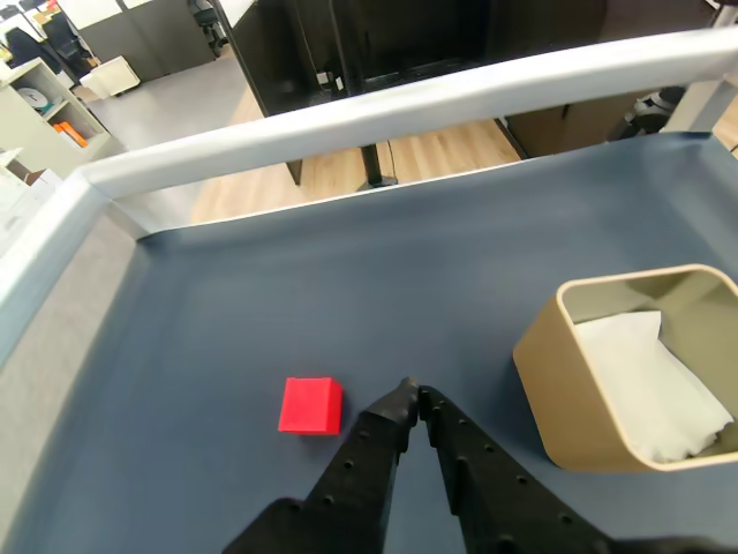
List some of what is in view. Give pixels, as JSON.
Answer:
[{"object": "box", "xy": [571, 392]}, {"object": "red cube", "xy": [310, 404]}, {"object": "pale raised rail", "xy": [392, 109]}]

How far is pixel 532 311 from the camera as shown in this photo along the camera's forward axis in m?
0.27

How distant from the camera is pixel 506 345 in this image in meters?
0.26

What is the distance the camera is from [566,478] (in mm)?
204
